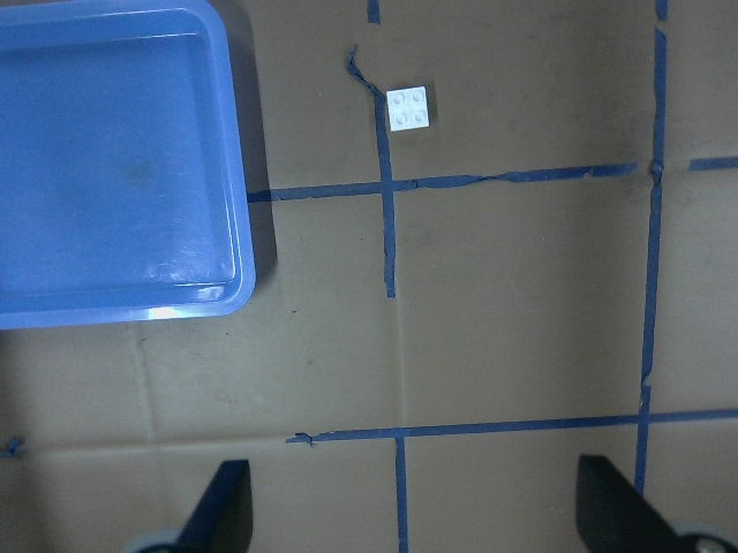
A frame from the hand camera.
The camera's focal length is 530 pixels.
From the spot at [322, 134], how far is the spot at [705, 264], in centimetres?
The distance from the spot at [322, 134] to the spot at [705, 264] is 36.8 cm.
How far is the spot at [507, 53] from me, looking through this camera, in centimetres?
From where the picture was taken, the spot at [507, 53] is about 45.1 cm away.
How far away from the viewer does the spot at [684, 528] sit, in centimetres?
Relative to the camera, the spot at [684, 528] sits at a depth of 55.0 cm.
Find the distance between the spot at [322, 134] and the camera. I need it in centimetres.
The scene depth at the spot at [322, 134] is 46.7 cm.
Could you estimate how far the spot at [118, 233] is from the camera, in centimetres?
The depth of the spot at [118, 233] is 48.7 cm.
